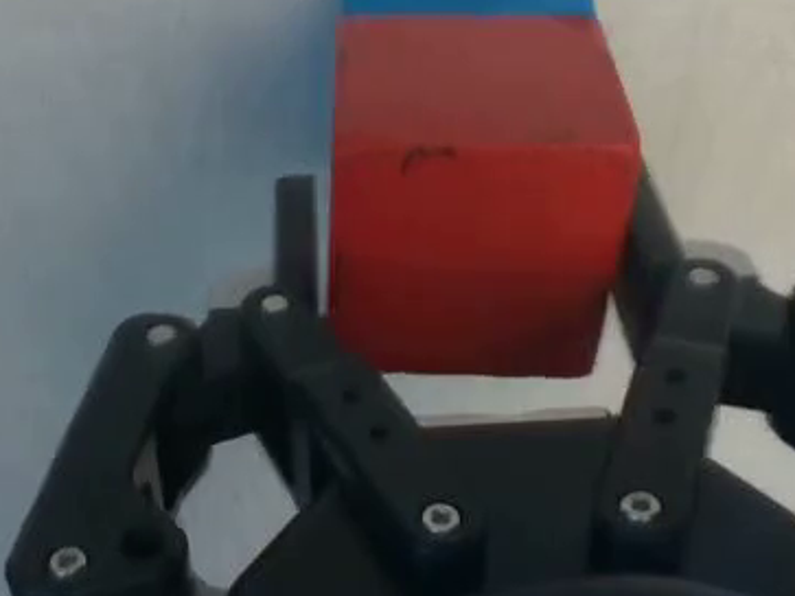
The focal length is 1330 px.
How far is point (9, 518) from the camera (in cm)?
40.5
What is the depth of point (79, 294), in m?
0.35
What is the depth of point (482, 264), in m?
0.20
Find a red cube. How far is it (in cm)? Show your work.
Location: (487, 147)
Opposite edges: (334, 189), (631, 198)
Size in the image = √((631 − 334)² + (198 − 189)²) = 297 px
True size ≈ 4.2 cm
Depth = focal length × true size / size in the image = 1330 × 4.2 / 297 = 18.8 cm
